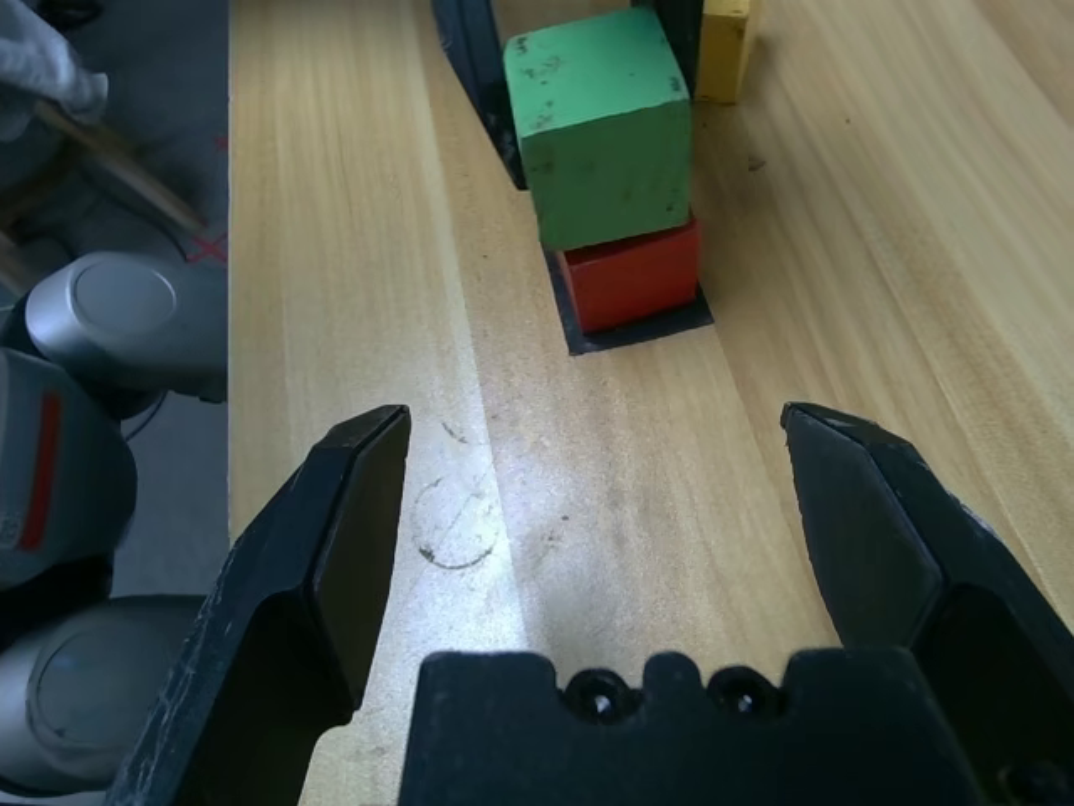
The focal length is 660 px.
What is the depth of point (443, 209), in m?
0.254
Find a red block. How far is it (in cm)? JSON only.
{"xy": [633, 272], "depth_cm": 19.6}
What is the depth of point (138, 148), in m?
1.437
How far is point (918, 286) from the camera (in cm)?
21.1
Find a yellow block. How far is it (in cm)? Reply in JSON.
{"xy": [725, 44], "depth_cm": 23.0}
